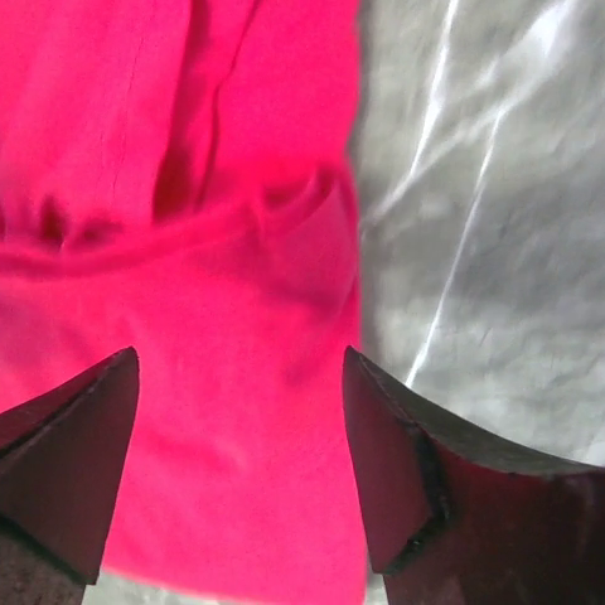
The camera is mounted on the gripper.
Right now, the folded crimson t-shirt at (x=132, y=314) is 70 mm from the gripper tips.
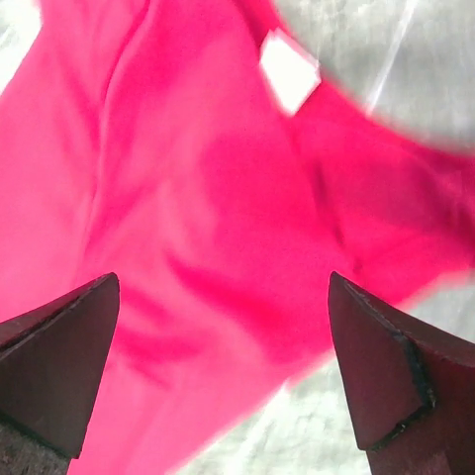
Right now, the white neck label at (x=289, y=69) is 101 mm from the gripper tips.
